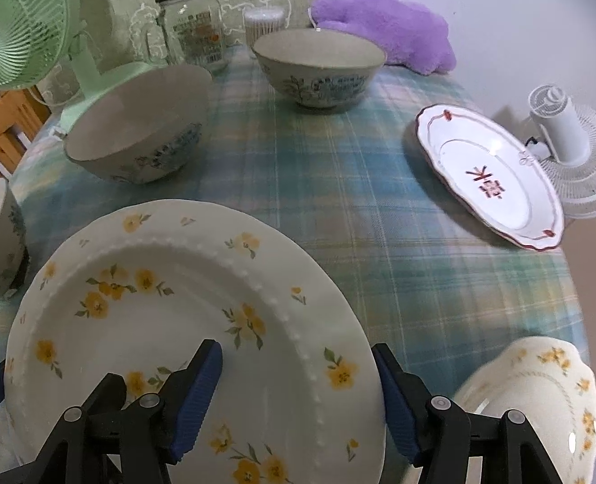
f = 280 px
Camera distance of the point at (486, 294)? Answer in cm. 17.1 cm.
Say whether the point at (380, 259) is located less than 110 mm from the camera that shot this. no
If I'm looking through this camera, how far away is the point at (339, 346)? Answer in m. About 0.095 m.
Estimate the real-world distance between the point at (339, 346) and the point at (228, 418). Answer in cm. 5.9 cm
